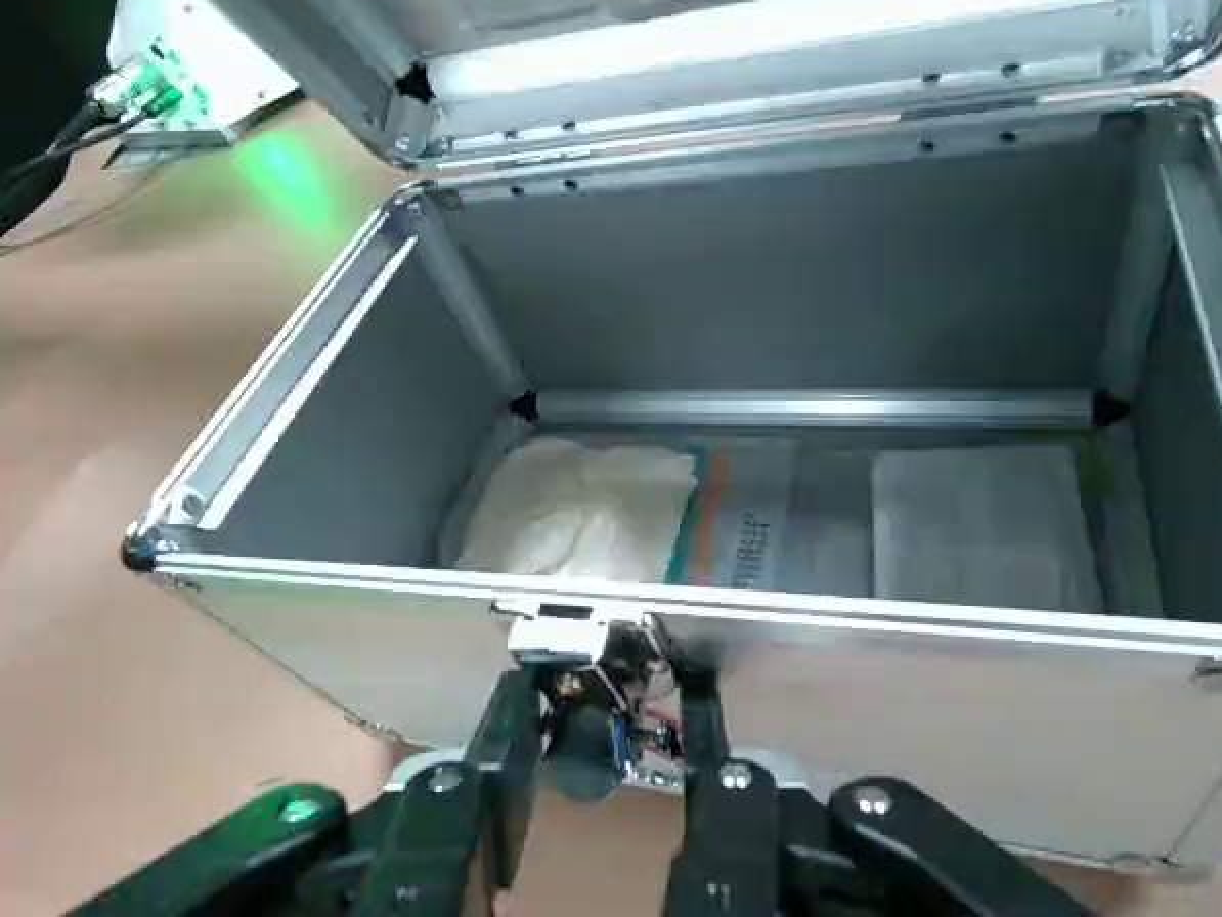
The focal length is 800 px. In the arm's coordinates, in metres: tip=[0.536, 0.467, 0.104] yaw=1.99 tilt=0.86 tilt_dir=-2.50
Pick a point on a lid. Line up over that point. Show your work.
Lid: at (447, 46)
Where the gripper would land: (614, 706)
Gap right in the image ≈ -0.050 m
Gap up in the image ≈ 0.213 m
Image right, in the arm's axes = (cos(yaw), sin(yaw)) = (cos(1.99), sin(1.99)) = (-0.407, 0.913)
Image up, in the arm's axes = (-sin(yaw), cos(yaw)) = (-0.913, -0.407)
Move = gap right · image right + gap up · image up = -0.050 · (-0.407, 0.913) + 0.213 · (-0.913, -0.407) = (-0.174, -0.132) m
New position = tip + move = (0.536, 0.467) + (-0.174, -0.132) = (0.362, 0.335) m
Length of the move = √((-0.174)² + (-0.132)²) = 0.218 m
Lined up before the move (within 0.02 m)? 0.218 ≥ 0.02, so no
